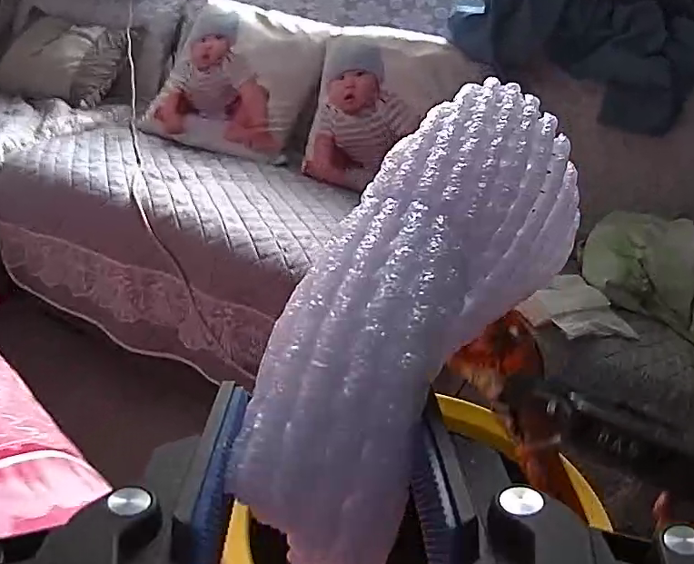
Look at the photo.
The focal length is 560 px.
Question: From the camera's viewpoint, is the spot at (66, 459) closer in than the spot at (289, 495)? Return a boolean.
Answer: false

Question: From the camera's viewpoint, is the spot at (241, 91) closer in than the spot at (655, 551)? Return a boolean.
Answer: false

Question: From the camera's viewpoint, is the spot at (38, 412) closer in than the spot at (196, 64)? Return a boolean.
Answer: true

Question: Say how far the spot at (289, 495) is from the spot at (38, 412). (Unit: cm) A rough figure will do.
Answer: ~34 cm

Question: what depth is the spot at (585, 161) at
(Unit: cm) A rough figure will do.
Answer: It's 114 cm away.

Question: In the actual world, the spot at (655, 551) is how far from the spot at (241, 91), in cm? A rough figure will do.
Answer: 125 cm

